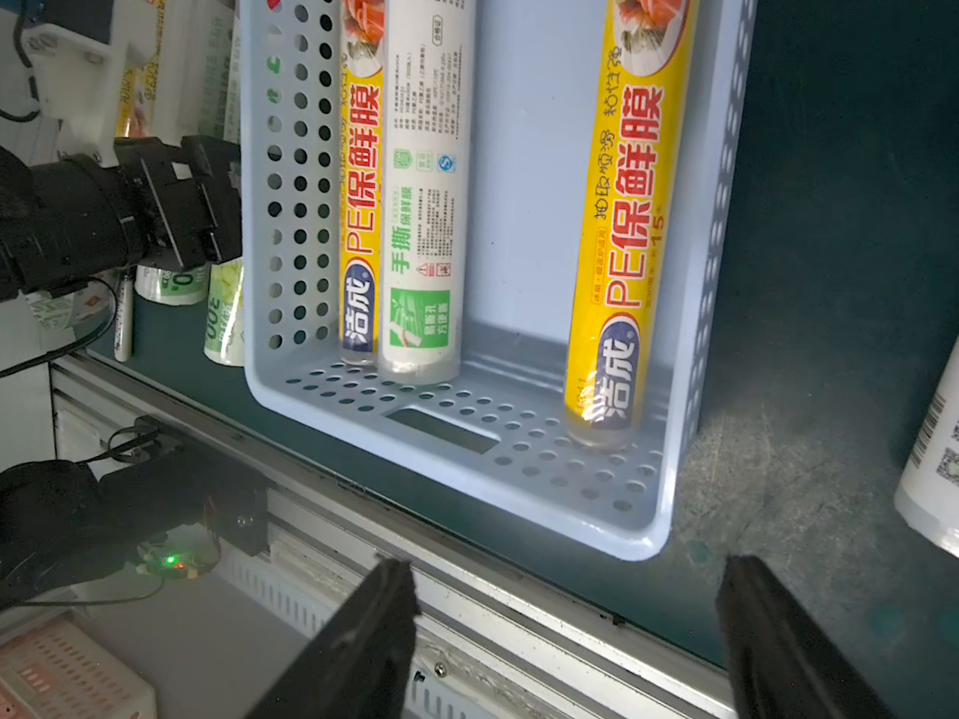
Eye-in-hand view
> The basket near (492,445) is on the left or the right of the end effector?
I'm going with left.
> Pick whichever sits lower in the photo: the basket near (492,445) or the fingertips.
The fingertips are lower in the photo.
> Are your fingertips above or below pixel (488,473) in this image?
The fingertips appear below pixel (488,473) in the image.
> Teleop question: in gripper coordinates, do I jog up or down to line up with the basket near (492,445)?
Move the gripper down.
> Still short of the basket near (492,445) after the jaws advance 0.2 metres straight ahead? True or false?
false
